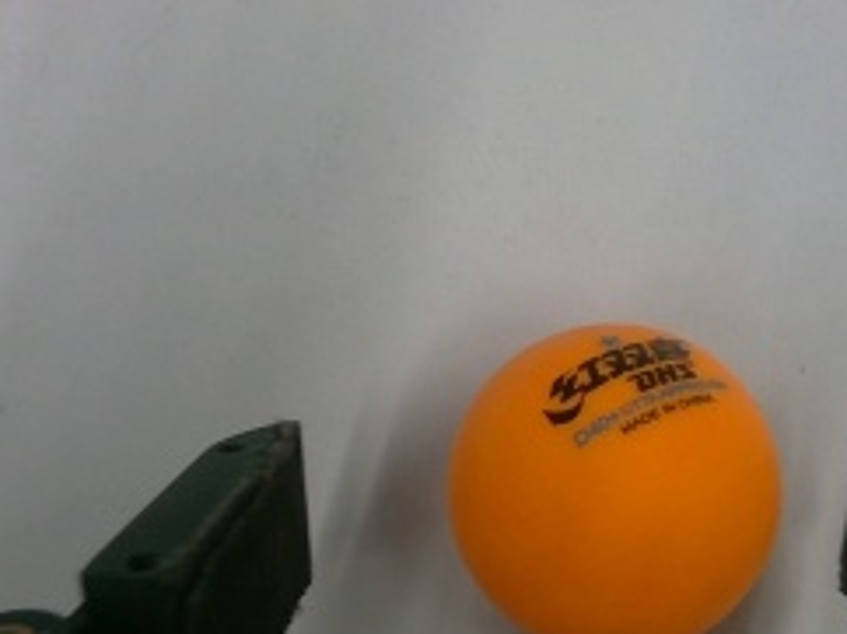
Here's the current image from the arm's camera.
| the ball width (real) | 4.0 centimeters. |
| camera depth of the ball | 8.1 centimeters. |
